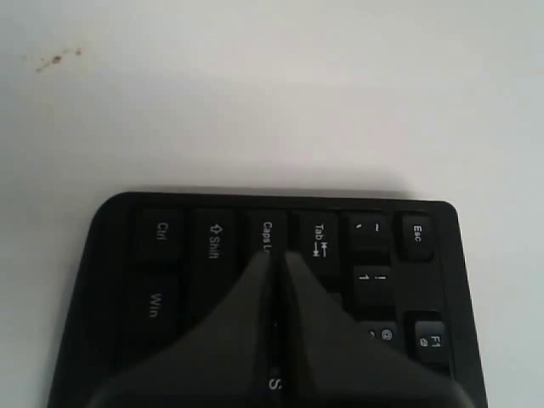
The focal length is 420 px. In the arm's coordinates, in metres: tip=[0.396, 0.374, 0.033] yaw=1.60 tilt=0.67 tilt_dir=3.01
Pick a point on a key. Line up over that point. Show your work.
Key: pixel (214, 271)
Going straight down, the gripper lands at: (258, 307)
Gap right in the image: about -0.018 m
Gap up in the image: about 0.011 m
Image right, in the arm's axes = (cos(yaw), sin(yaw)) = (cos(1.60), sin(1.60)) = (-0.029, 1.000)
Image up, in the arm's axes = (-sin(yaw), cos(yaw)) = (-1.000, -0.029)
Move = gap right * image right + gap up * image up = -0.018 * (-0.029, 1.000) + 0.011 * (-1.000, -0.029) = (-0.010, -0.018) m
Goal = tip + move = (0.396, 0.374) + (-0.010, -0.018) = (0.386, 0.356) m
Distance to move = sqrt((-0.010)^2 + (-0.018)^2) = 0.021 m
Already lined up (within 0.02 m)? 0.021 >= 0.02, so no
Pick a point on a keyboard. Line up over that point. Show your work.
Keyboard: pixel (165, 255)
Going straight down, the gripper lands at: (258, 307)
Gap right in the image: about -0.035 m
Gap up in the image: about 0.016 m
Image right, in the arm's axes = (cos(yaw), sin(yaw)) = (cos(1.60), sin(1.60)) = (-0.029, 1.000)
Image up, in the arm's axes = (-sin(yaw), cos(yaw)) = (-1.000, -0.029)
Move = gap right * image right + gap up * image up = -0.035 * (-0.029, 1.000) + 0.016 * (-1.000, -0.029) = (-0.015, -0.035) m
Goal = tip + move = (0.396, 0.374) + (-0.015, -0.035) = (0.381, 0.339) m
Distance to move = sqrt((-0.015)^2 + (-0.035)^2) = 0.038 m
Already lined up (within 0.02 m)? 0.038 >= 0.02, so no
